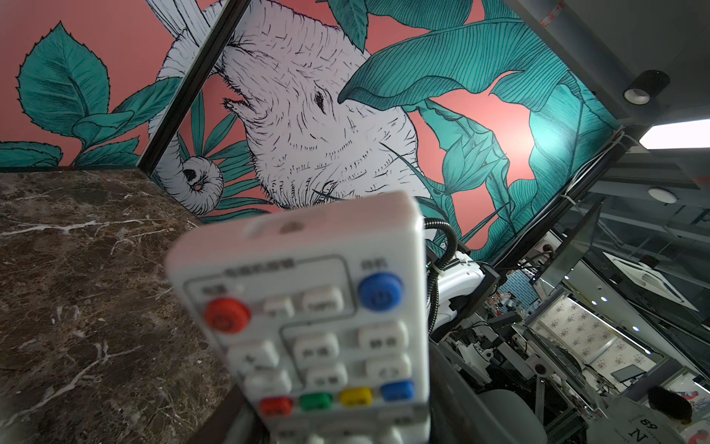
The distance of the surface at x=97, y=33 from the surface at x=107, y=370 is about 567 millimetres.
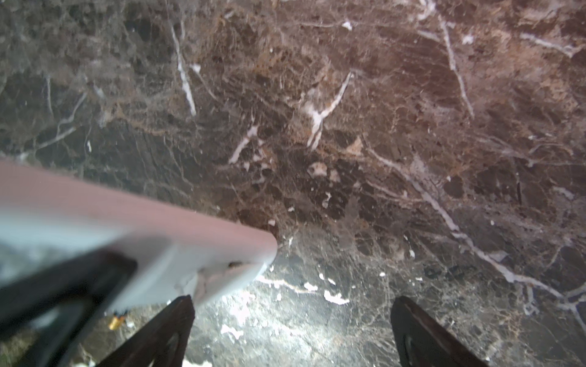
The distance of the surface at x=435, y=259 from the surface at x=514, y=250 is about 60 millimetres.
